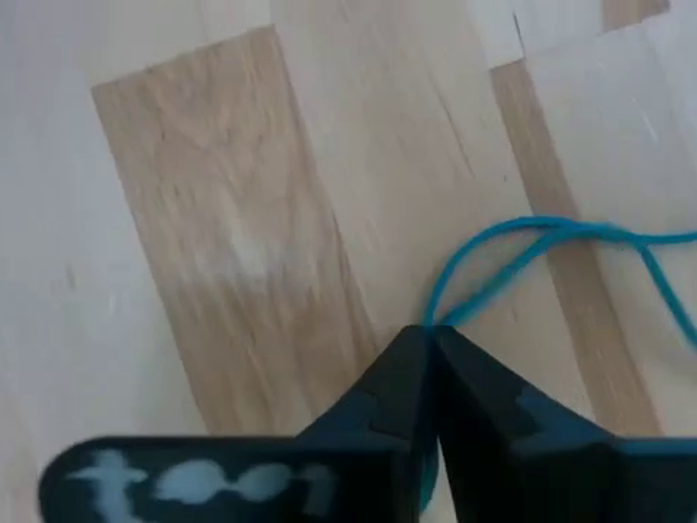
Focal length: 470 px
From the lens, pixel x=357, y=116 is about 10.7 centimeters away.
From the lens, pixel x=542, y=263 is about 10.3 centimeters away.
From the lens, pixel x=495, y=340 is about 10.5 centimeters away.
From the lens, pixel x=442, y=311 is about 10.6 centimeters away.
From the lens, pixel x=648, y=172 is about 10.0 centimeters away.
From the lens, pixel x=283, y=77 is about 10.8 centimeters away.
